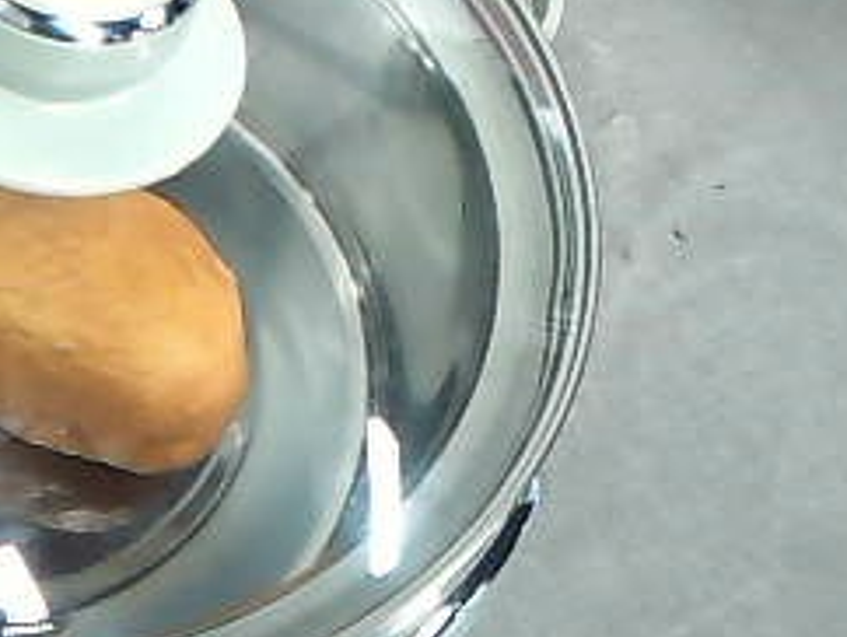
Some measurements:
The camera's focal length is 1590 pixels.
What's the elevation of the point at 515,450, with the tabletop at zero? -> The point at 515,450 is 137 mm above the tabletop.
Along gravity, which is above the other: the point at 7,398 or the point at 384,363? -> Of the point at 7,398 and the point at 384,363, the point at 7,398 is higher.
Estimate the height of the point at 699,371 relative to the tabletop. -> The point at 699,371 is 0 mm above the tabletop.
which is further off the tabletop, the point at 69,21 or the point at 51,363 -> Of the point at 69,21 and the point at 51,363, the point at 69,21 is higher.
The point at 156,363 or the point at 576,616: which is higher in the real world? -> Of the point at 156,363 and the point at 576,616, the point at 156,363 is higher.
